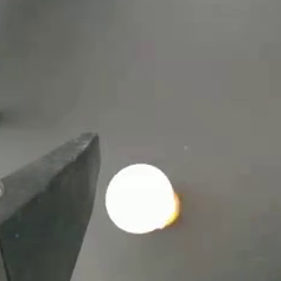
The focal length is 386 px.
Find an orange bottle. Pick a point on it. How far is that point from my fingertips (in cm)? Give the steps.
Where the fingertips would meet: pixel (213, 155), depth ≈ 11.0 cm
Orange bottle: pixel (139, 198), depth ≈ 15.4 cm
Ahead = object depth - fingertip depth = 15.4 - 11.0 = 4.4 cm
Right of the fingertips ≈ -2.5 cm
Down from the fingertips ≈ 2.5 cm
Distance = √(ahead² + right² + down²) = √(4.4² + (-2.5)² + 2.5²) = 5.6 cm
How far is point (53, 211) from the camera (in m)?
0.078
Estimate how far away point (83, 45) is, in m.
0.251
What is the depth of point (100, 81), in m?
0.241
